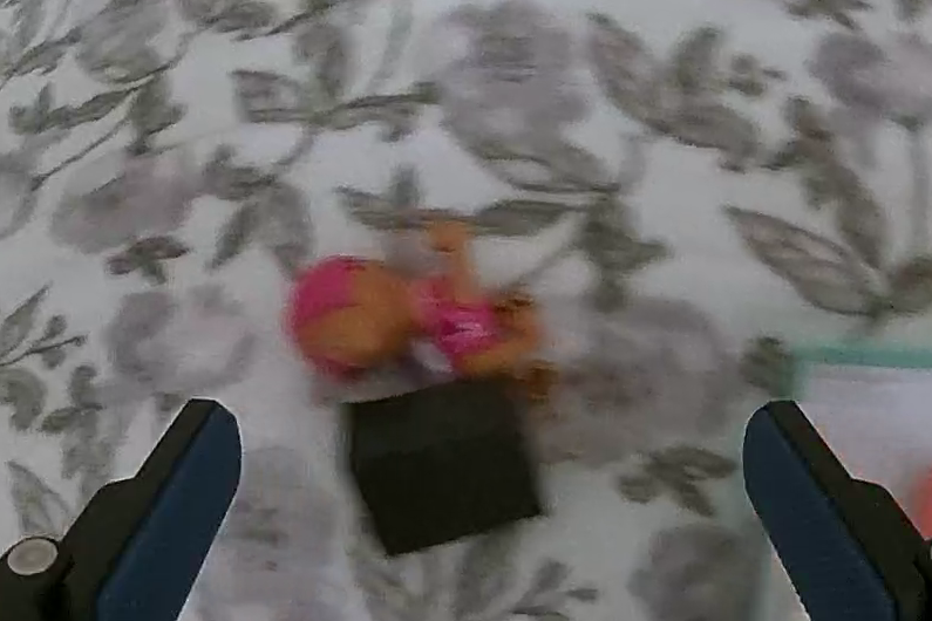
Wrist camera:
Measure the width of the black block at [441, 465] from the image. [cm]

5 cm

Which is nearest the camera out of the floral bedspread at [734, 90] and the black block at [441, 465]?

The black block

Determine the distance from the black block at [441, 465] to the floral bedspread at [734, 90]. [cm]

17 cm

